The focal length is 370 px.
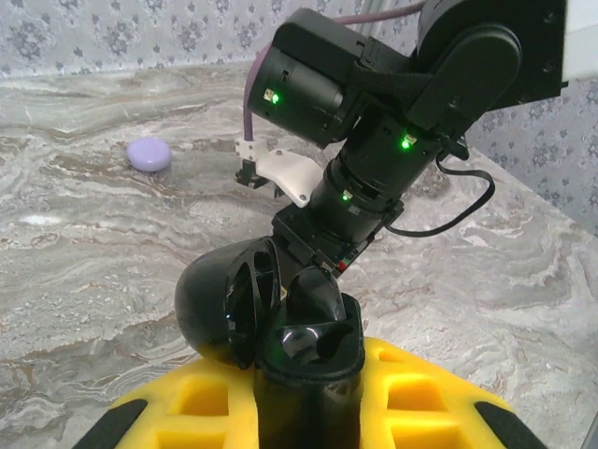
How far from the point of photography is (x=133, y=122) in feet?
1.56

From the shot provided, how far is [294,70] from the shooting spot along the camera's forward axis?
0.706ft

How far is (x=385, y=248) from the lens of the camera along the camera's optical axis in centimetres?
43.8

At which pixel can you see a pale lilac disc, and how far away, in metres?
(149, 154), 0.416 metres

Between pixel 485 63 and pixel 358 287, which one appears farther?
pixel 358 287

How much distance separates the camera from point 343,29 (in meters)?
0.22

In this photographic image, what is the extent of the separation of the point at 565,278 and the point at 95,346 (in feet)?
1.82

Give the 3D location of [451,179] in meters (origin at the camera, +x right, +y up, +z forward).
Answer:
(0.238, 0.074, 0.587)

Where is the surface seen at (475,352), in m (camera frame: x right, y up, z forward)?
(0.174, -0.129, 0.370)

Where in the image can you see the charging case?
[309,359]

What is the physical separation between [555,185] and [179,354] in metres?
0.70

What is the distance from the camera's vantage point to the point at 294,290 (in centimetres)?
8.6

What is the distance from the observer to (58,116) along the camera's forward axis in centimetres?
44.7

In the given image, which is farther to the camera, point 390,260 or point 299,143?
point 299,143

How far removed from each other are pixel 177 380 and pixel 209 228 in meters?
0.33

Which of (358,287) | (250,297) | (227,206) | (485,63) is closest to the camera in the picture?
(250,297)

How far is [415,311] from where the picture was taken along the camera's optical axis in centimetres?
38.6

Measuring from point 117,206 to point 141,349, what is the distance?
16.2cm

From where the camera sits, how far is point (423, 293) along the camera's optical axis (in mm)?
406
